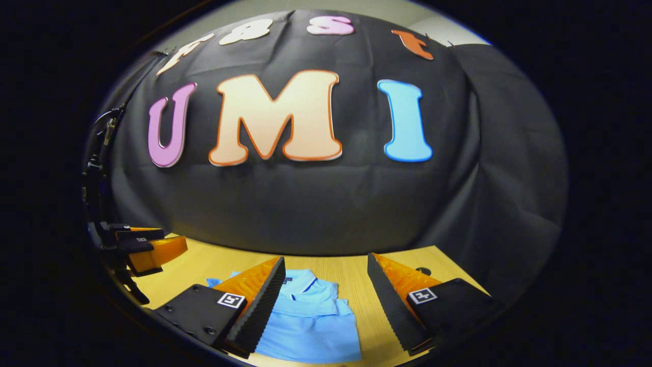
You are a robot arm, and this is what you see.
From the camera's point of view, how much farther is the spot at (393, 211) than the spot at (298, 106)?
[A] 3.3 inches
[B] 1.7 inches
[A] 3.3 inches
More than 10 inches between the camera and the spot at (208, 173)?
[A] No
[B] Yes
[B] Yes
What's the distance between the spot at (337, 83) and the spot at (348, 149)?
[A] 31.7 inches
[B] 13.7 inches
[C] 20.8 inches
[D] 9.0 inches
[D] 9.0 inches
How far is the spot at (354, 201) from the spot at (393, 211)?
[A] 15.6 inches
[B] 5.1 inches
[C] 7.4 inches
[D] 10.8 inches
[B] 5.1 inches
